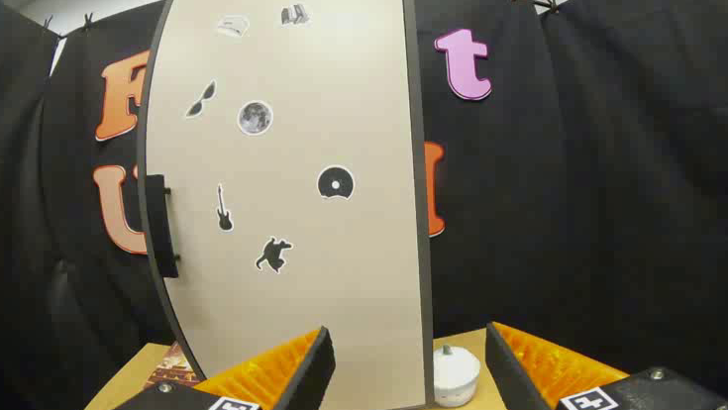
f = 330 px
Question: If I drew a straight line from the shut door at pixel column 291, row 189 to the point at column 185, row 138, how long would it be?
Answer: about 16.7 centimeters

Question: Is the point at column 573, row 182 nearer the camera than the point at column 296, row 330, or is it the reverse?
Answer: the point at column 296, row 330

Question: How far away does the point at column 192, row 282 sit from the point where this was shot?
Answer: about 38.6 centimeters

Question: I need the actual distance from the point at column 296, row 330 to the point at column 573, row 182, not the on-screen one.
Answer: about 115.6 centimeters

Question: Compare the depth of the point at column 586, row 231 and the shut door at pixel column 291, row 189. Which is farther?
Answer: the point at column 586, row 231

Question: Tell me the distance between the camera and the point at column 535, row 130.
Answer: about 105.6 centimeters

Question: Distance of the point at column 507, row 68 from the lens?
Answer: about 102.4 centimeters

